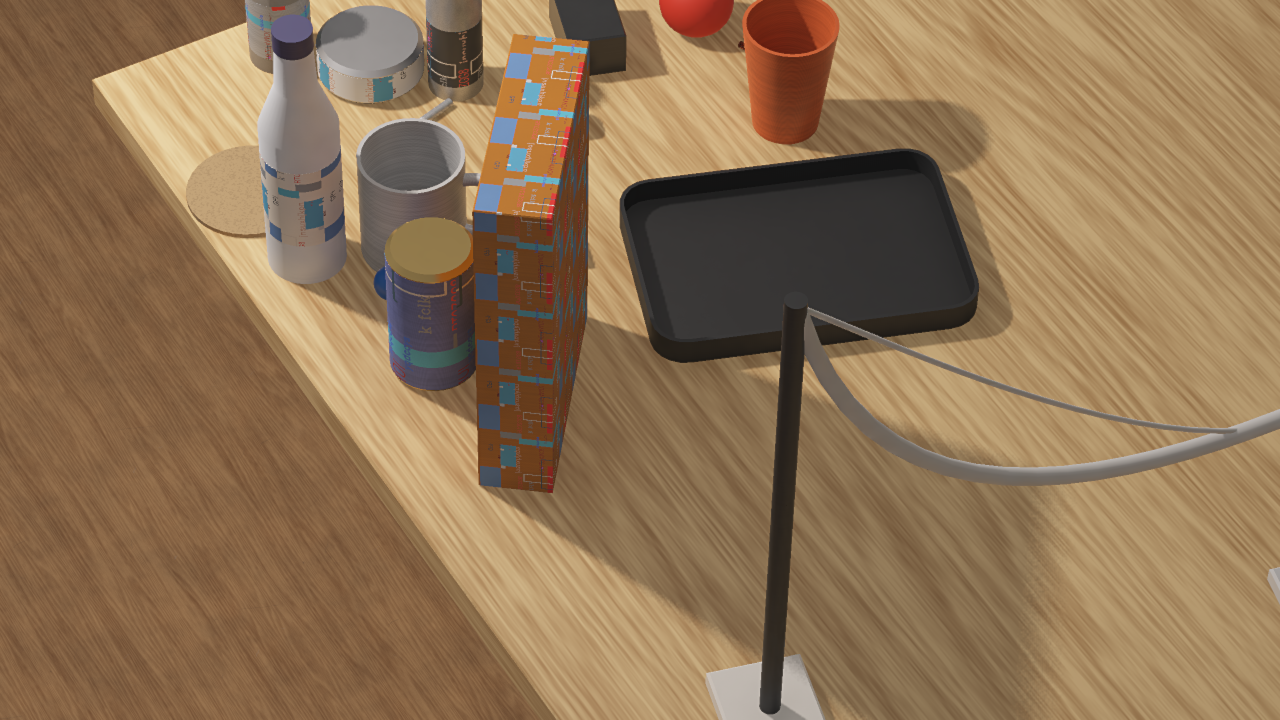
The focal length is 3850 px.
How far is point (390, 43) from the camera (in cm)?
303.3
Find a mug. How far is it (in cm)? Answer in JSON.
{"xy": [409, 180], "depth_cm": 293.2}
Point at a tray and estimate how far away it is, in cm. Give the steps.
Pixel: (796, 236)
Edge pixels: (632, 275), (961, 233)
Span in pixels = √((961 − 632)² + (275 − 233)²) = 332 px
Actual span ≈ 25.8 cm
Distance = focal length × actual span ÷ span in pixels = 3850 × 25.8 ÷ 332 = 299.2 cm
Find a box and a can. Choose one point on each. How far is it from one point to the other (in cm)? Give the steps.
Box: at (531, 261), depth ≈ 258.9 cm
Can: at (431, 303), depth ≈ 275.4 cm
Offset in the image plane ≈ 8.0 cm
Depth offset = 275.4 − 258.9 = 16.5 cm
Distance = √(offset in the image plane² + depth offset²) = √(8.0² + 16.5²) = 18.3 cm
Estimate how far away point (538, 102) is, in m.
2.635
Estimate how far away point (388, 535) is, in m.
3.894
